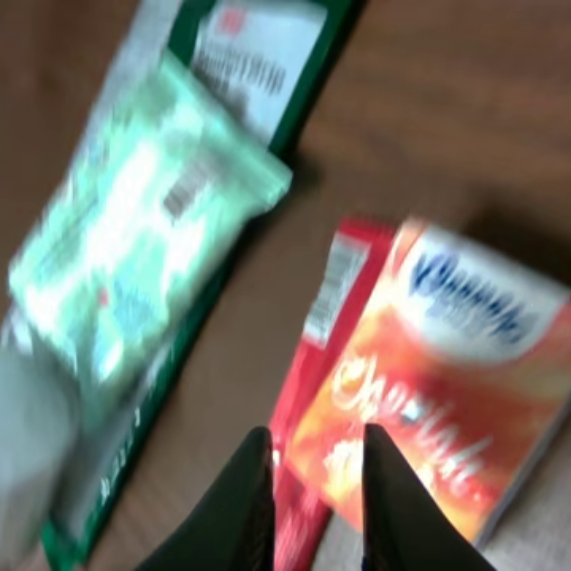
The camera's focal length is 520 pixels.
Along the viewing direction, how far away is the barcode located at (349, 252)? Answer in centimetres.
16.9 centimetres from the camera.
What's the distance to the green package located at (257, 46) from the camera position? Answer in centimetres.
Depth: 19.7 centimetres.
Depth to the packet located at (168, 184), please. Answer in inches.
It's 7.4 inches away.
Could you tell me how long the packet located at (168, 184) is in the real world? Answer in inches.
Roughly 4.7 inches.
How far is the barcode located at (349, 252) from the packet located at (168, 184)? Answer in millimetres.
It's about 72 millimetres.
